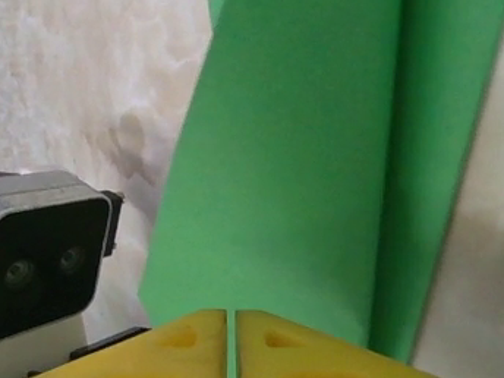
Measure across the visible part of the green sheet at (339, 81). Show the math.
Real span ~ 4.2 cm
Endpoints: (209, 48), (476, 117)
Span in the image = sqrt((476 - 209)**2 + (117 - 48)**2) = 276 px
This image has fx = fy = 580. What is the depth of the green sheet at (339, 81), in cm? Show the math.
Depth = focal length * real span / span in the image = 580 * 4.2 / 276 = 8.8 cm
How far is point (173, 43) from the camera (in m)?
0.174
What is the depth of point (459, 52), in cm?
8.6
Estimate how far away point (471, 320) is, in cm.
9.3
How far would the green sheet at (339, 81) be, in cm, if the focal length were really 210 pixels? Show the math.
Depth = focal length * real span / span in the image = 210 * 4.2 / 276 = 3.2 cm
